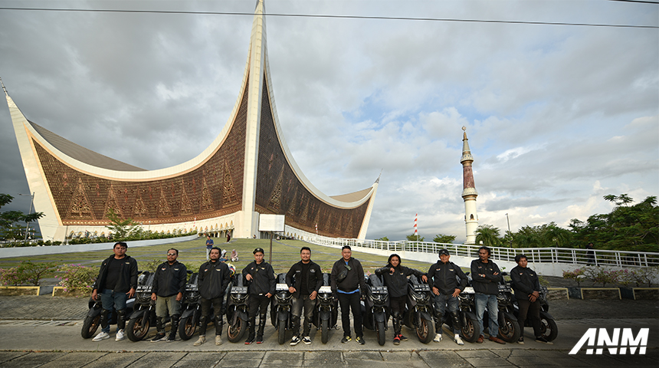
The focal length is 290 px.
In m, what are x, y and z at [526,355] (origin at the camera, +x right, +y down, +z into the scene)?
(2.33, 2.02, 3.44)

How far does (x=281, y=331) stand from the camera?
12.3ft

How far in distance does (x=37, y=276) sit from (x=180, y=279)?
20.2 ft

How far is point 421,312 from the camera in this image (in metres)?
3.92

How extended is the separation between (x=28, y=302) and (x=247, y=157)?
22.4 metres

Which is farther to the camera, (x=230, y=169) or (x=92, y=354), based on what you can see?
(x=230, y=169)

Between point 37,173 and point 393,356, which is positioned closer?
point 393,356

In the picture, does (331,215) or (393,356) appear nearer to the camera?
(393,356)

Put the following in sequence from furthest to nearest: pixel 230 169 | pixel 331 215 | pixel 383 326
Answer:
pixel 331 215, pixel 230 169, pixel 383 326

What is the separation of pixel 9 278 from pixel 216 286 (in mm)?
6883

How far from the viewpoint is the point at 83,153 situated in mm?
40562

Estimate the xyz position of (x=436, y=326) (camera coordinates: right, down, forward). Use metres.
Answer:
(1.47, 1.96, 4.03)

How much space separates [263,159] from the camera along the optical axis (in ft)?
96.9

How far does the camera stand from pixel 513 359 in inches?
131

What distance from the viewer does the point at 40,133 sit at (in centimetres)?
3519

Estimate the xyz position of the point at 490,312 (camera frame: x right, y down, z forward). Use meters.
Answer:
(2.21, 1.76, 4.01)

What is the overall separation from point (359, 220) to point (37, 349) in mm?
52945

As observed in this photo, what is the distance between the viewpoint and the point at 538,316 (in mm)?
3949

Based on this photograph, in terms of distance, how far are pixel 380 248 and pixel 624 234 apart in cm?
1195

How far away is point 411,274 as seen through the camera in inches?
162

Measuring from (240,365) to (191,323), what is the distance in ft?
4.56

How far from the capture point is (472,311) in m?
4.19

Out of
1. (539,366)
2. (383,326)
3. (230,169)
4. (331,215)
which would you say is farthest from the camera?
(331,215)
